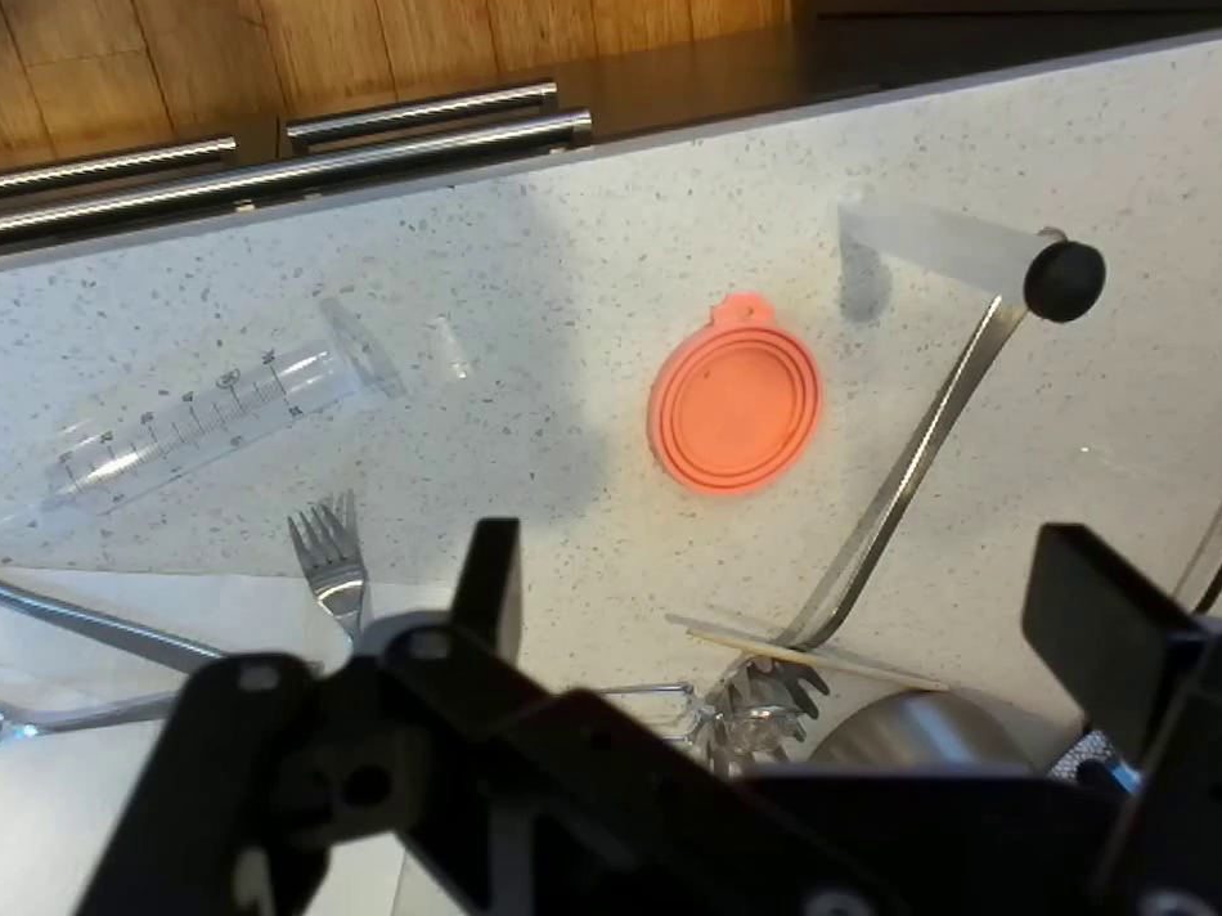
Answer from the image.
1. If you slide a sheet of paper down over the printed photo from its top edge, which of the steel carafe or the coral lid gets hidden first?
the coral lid
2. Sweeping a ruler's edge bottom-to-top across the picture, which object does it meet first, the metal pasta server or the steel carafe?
the steel carafe
